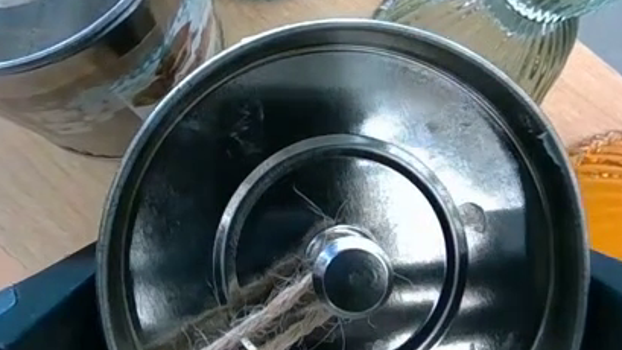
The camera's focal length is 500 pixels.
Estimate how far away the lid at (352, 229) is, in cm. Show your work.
Actual size: about 7.3 cm
Endpoints: (104, 229), (583, 229)
Size in pixels = 583 - 104 = 479 px
Depth = focal length * actual size / size in pixels = 500 * 7.3 / 479 = 7.6 cm
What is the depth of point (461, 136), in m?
0.079
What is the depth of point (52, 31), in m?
0.092
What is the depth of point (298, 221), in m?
0.078
